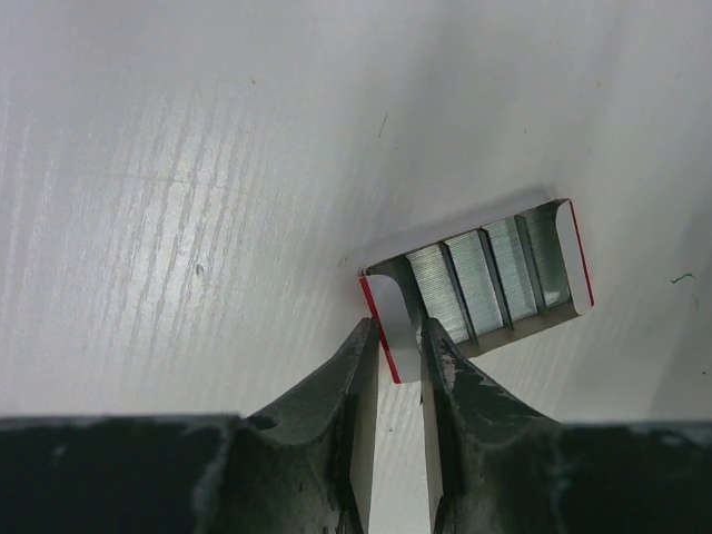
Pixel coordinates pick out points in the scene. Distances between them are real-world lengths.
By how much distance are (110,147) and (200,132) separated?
2.5 centimetres

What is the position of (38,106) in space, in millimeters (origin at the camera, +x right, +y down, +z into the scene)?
(-85, -43, 138)

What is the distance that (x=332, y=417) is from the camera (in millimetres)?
75

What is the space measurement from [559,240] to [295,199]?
8.6 centimetres

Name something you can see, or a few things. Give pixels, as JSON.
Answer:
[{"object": "open white-and-red tray", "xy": [388, 335]}]

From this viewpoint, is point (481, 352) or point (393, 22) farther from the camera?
point (481, 352)

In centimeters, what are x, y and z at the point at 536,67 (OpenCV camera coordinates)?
(5.6, -6.2, 14.4)

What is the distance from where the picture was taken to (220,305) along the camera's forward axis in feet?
0.504

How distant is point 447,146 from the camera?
0.148 metres

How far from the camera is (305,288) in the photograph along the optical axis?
154 mm

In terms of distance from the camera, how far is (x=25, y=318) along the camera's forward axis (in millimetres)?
150

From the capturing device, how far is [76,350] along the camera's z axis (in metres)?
0.153

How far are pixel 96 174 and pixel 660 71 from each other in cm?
17.6

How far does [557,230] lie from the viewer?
0.153 meters

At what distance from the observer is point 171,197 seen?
146 millimetres
